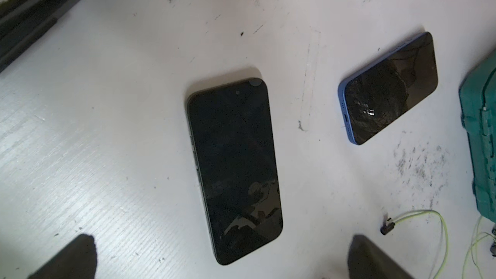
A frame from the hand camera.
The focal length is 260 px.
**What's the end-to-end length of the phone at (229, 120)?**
Roughly 14.5 cm.

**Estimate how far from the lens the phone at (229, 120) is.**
Depth: 20.8 cm.

